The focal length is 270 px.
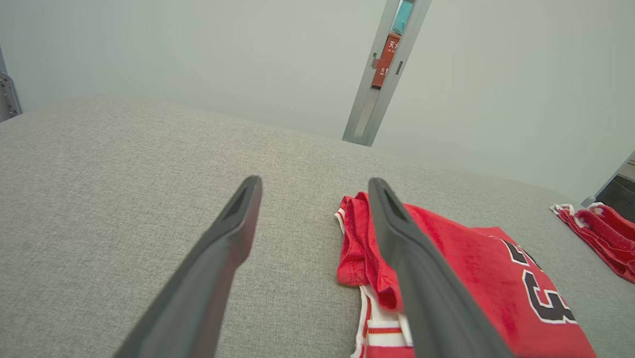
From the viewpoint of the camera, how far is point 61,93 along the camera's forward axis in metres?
0.679

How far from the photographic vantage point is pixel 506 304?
8.54 inches

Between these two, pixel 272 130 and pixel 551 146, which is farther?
pixel 551 146

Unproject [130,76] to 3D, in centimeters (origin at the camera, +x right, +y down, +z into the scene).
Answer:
(-50.5, -27.7, 67.2)

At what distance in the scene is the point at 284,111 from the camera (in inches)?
29.66

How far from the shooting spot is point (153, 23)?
607 mm

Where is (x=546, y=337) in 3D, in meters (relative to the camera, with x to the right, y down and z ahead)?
(0.180, 0.124, 0.207)

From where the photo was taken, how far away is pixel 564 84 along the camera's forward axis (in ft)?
2.482

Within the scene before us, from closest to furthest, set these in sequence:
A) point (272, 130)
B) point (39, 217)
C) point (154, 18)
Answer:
point (39, 217) → point (272, 130) → point (154, 18)

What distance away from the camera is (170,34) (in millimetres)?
626

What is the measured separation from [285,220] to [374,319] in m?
0.124

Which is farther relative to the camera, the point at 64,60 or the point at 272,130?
the point at 64,60

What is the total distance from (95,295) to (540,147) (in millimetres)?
1147

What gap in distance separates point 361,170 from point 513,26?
630mm

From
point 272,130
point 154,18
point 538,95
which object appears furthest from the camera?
point 538,95

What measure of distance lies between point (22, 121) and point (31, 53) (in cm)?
54.1

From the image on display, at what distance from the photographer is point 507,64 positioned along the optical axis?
71.3 cm

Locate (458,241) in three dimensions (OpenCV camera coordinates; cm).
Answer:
(13.2, 5.9, 25.3)

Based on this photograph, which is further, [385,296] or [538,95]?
[538,95]

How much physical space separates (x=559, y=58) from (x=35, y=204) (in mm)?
1104

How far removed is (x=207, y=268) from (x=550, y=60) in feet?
3.271

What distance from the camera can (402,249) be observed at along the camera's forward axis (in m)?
0.076

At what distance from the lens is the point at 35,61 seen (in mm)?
628
